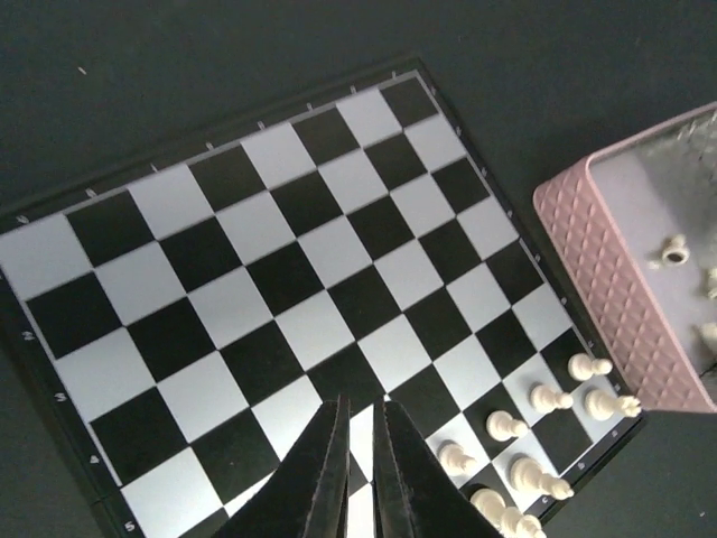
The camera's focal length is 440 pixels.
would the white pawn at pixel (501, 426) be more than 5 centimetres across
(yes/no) no
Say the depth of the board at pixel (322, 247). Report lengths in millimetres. Depth: 242 millimetres.
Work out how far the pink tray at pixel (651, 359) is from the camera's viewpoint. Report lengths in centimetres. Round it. Approximately 27 centimetres.
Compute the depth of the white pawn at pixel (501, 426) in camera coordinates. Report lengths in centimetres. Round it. The white pawn at pixel (501, 426) sits about 24 centimetres away.
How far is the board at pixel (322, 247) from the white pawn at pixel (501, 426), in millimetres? Straight line: 138 millimetres.
